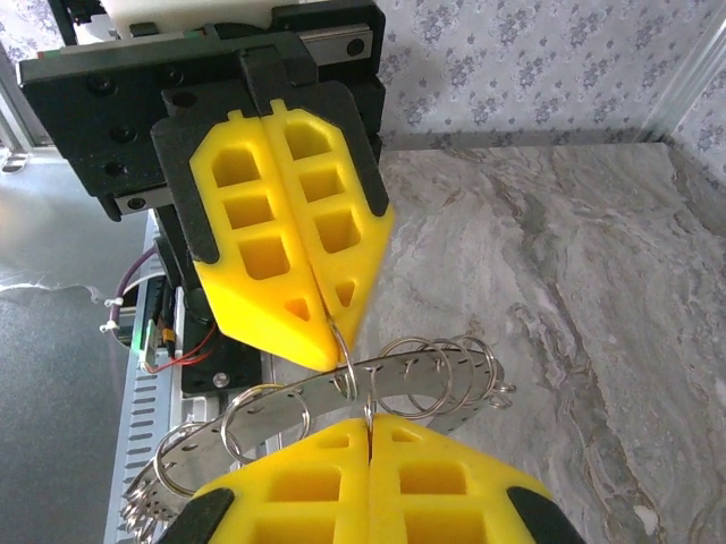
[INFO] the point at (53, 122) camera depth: 0.112 meters.
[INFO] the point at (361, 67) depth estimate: 0.149 meters.
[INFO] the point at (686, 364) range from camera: 0.470 meters.
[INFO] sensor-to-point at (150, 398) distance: 0.387 meters.
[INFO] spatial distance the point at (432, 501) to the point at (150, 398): 0.389 meters.
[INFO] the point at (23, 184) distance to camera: 0.539 meters.
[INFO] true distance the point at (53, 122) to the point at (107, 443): 0.332 meters.
